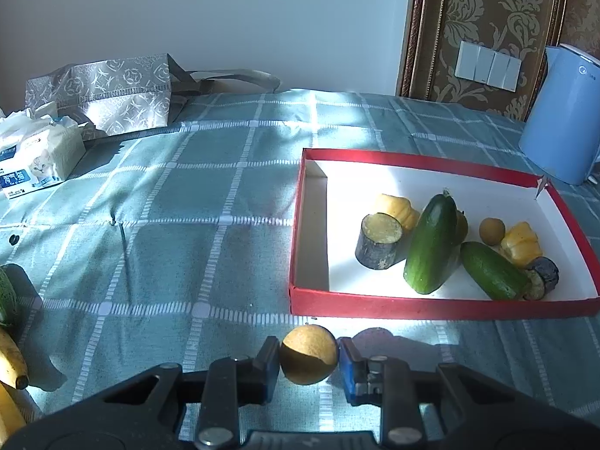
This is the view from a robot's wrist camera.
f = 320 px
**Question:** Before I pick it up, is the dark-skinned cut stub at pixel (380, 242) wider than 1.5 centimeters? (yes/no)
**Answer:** yes

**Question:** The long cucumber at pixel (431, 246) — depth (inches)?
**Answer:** 8.7 inches

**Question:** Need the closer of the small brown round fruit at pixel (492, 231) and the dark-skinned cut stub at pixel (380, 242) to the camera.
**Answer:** the dark-skinned cut stub

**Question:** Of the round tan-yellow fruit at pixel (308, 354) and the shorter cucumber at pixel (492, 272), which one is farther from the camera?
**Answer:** the shorter cucumber

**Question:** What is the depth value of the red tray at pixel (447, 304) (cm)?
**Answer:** 21.0 centimeters

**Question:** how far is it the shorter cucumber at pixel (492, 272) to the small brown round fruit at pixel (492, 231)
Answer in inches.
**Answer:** 2.5 inches

